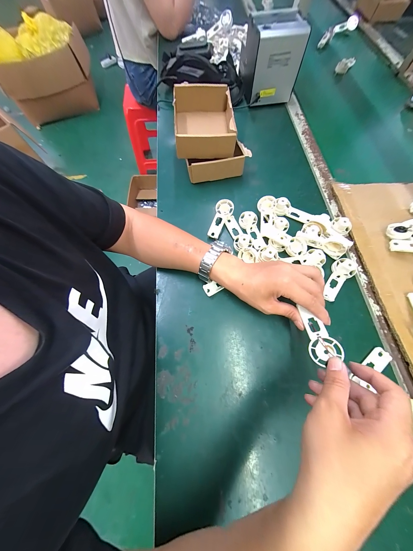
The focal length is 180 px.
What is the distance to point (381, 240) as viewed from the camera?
1.275ft

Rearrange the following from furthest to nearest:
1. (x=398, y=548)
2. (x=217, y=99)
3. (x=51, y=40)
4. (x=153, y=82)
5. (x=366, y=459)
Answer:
(x=51, y=40), (x=153, y=82), (x=217, y=99), (x=398, y=548), (x=366, y=459)

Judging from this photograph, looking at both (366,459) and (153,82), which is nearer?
(366,459)

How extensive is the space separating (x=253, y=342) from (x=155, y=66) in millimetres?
1203

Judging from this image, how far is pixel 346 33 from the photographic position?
0.799 meters

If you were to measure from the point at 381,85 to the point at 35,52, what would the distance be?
2.136 metres

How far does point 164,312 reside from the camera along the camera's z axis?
1.160 ft

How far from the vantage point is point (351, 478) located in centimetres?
13.8

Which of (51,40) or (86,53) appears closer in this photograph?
(51,40)

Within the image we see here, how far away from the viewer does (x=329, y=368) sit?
0.693 feet

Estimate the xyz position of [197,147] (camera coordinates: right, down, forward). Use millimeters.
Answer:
(-19, -280, 398)

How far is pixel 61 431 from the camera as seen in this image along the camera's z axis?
0.173 metres

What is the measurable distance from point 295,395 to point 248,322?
134mm

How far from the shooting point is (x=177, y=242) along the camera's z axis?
327 millimetres

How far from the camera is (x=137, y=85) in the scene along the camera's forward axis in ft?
3.071

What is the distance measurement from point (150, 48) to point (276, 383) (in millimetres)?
1243

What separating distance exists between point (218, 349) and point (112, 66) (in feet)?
9.144

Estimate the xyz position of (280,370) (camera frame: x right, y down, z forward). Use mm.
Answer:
(127, 162, 311)

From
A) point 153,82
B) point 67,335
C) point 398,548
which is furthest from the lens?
point 153,82

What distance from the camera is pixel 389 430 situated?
151 millimetres

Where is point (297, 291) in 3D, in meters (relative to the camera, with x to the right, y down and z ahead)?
(0.125, 0.023, 0.249)

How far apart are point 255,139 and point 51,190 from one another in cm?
51.2

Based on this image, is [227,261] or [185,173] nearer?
[227,261]
